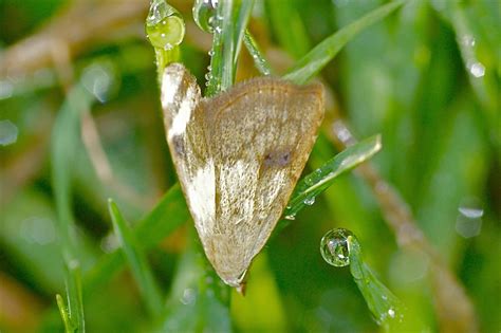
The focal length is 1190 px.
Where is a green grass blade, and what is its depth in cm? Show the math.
Position in the image: (66, 161)
Opposite edges: (63, 256), (72, 89)
Size in pixels = sqrt((72 - 63)^2 + (256 - 89)^2) = 167 px
Real size: about 1.3 cm
Depth = focal length * real size / size in pixels = 1190 * 1.3 / 167 = 9.3 cm
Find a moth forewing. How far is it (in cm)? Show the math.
Position in the image: (238, 160)
Opposite edges: (227, 282), (246, 81)
Size in pixels = sqrt((246 - 227)^2 + (282 - 81)^2) = 202 px
Real size: about 1.2 cm
Depth = focal length * real size / size in pixels = 1190 * 1.2 / 202 = 7.1 cm
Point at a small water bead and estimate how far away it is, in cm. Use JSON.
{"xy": [336, 247], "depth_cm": 7.3}
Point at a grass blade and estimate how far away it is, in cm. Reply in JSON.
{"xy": [136, 260], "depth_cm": 8.0}
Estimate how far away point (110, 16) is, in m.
0.10
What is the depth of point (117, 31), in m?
0.10
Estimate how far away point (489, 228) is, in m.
0.10
